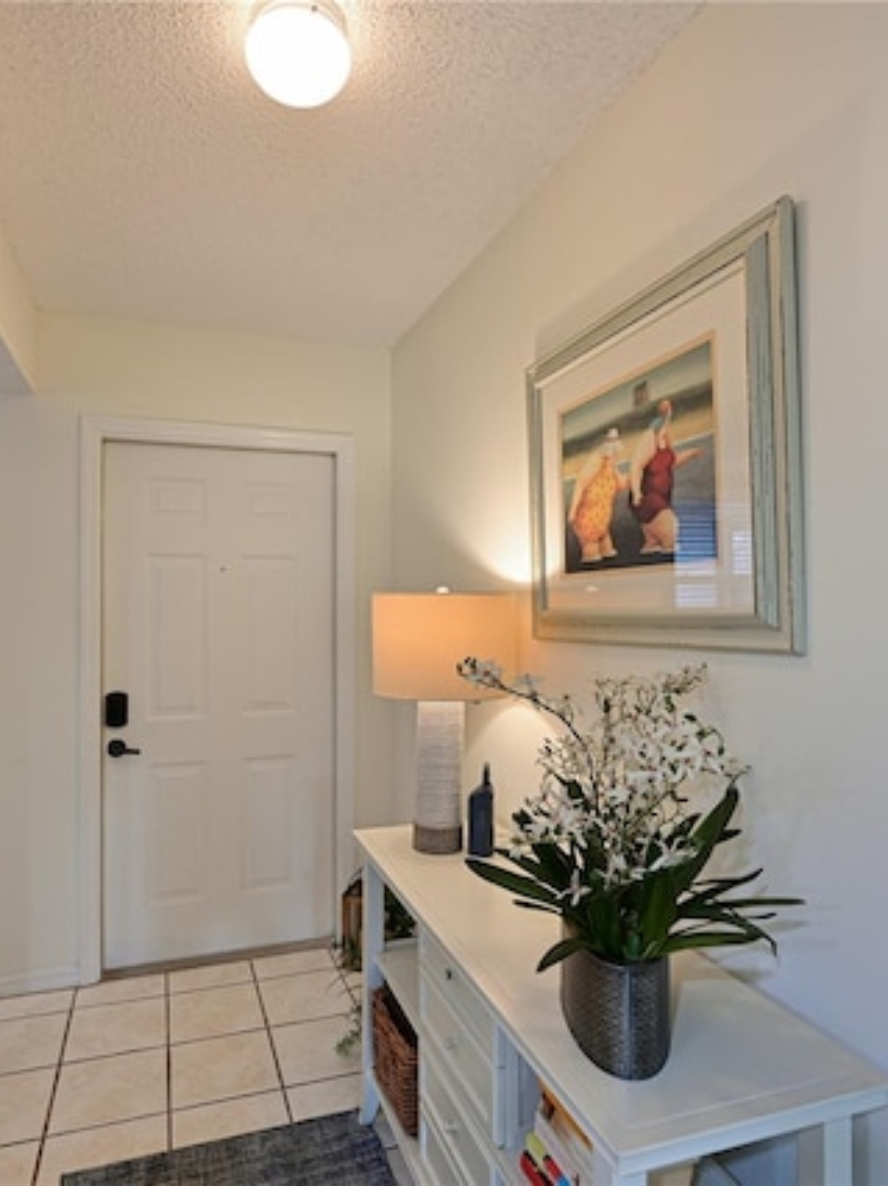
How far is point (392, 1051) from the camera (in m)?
1.677
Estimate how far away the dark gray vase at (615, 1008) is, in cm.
93.4
